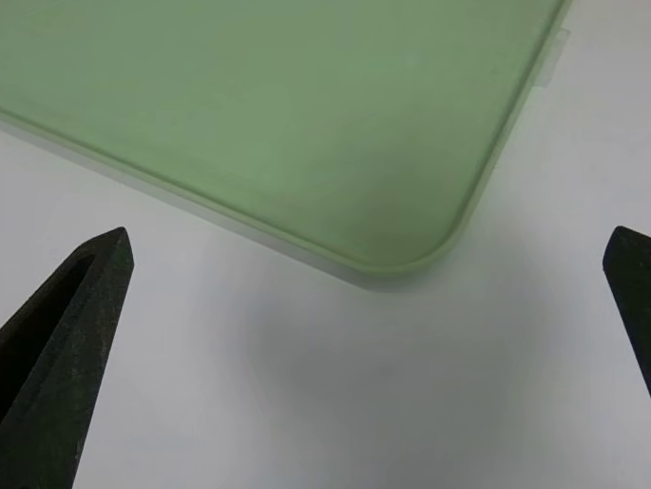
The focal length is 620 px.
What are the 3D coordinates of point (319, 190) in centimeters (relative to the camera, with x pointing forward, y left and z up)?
(27.3, 0.3, 2.3)

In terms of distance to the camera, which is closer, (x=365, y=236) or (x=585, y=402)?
(x=585, y=402)

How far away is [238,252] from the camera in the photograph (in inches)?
10.79

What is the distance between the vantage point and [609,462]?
214mm

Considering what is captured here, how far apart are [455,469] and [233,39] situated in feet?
0.741

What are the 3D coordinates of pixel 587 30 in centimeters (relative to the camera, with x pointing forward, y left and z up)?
(27.3, -11.4, 9.2)

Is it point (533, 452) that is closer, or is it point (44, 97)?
point (533, 452)

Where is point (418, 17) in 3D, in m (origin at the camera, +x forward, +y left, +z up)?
(0.292, -0.043, 0.105)

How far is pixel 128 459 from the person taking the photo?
0.831ft

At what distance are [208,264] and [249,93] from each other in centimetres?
8.6

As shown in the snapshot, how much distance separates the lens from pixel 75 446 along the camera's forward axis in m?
0.086

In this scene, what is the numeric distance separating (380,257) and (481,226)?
0.043 meters

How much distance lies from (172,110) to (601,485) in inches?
9.71

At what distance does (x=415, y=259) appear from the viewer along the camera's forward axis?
253 mm

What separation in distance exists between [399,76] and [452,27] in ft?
0.111

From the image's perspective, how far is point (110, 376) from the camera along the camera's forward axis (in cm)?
26.8

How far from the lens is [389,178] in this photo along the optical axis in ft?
0.880

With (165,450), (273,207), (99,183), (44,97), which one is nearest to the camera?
(165,450)

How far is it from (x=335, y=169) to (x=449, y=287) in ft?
0.239

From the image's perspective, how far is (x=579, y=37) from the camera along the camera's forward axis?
10.74 inches

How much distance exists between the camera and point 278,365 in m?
0.253

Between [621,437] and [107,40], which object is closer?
[621,437]

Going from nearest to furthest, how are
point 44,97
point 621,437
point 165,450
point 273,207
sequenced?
point 621,437 → point 165,450 → point 273,207 → point 44,97
